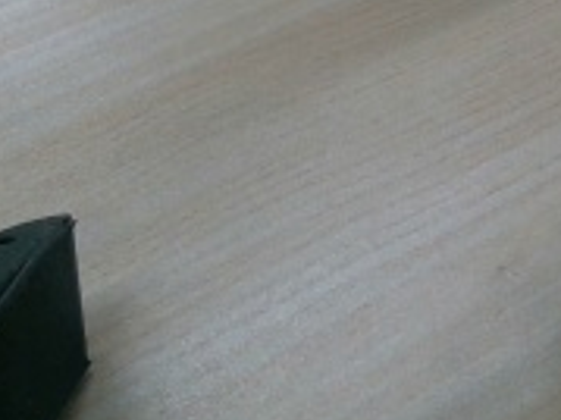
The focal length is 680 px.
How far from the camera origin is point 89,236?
4.54 inches

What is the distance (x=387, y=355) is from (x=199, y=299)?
3.1 cm

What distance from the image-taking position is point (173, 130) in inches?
4.93

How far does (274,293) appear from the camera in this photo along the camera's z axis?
110 mm

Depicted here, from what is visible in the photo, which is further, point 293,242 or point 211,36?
point 211,36

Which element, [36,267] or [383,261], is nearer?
[36,267]

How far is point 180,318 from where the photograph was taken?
0.11 meters

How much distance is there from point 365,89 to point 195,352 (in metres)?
0.06

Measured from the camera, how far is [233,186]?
120mm

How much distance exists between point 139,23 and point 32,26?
2.1 centimetres

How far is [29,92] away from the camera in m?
0.13

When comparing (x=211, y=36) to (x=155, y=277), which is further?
(x=211, y=36)

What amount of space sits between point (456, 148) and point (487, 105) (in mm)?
12

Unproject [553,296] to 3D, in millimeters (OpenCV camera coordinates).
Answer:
(45, 14, 110)

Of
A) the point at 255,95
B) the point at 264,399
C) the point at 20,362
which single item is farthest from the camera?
the point at 255,95

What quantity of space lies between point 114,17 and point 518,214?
8.8cm

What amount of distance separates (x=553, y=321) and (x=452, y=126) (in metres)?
0.04

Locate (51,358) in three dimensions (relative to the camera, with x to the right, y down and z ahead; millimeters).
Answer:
(-27, 17, 80)

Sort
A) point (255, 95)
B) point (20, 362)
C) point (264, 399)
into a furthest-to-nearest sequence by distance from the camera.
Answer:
point (255, 95) → point (264, 399) → point (20, 362)

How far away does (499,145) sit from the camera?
12.4 cm

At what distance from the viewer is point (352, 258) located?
11.3 cm

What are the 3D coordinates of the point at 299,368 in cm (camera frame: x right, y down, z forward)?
(0.3, 2.4, 10.4)

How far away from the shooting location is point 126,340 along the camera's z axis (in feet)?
0.35
